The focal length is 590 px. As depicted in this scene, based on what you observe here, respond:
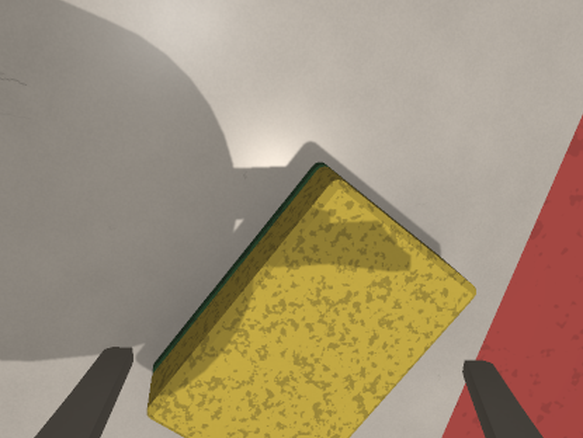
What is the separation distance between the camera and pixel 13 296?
0.175 metres

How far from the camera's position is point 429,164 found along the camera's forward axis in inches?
7.18

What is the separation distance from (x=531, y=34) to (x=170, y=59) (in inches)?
4.16

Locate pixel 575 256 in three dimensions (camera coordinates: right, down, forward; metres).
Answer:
(0.097, 0.013, 0.200)

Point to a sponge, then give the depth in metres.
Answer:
(305, 334), 0.161 metres

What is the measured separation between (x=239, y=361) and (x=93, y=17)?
10.0 centimetres

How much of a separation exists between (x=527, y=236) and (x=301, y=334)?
0.087 meters

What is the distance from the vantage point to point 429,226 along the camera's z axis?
18.8 cm

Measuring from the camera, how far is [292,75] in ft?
0.554

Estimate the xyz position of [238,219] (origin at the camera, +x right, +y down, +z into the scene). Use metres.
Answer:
(-0.016, 0.000, 0.178)

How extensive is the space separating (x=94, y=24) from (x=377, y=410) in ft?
0.498

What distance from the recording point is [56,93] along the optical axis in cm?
16.1

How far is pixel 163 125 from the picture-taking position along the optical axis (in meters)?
0.167

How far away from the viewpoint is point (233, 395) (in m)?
0.163

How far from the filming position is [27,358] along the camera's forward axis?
0.181m
